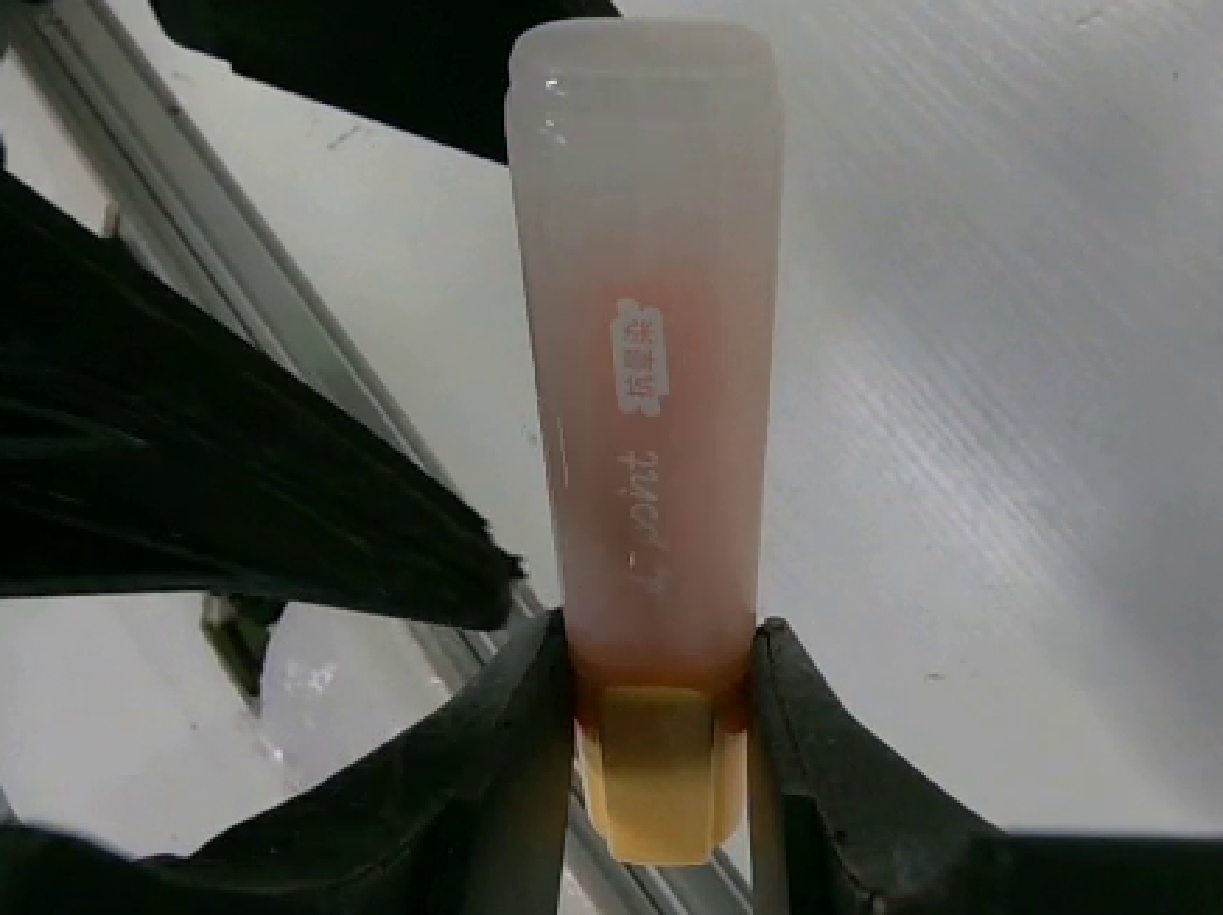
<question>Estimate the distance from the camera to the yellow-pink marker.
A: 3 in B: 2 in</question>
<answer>A</answer>
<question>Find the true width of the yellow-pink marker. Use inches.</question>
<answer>1 in.</answer>
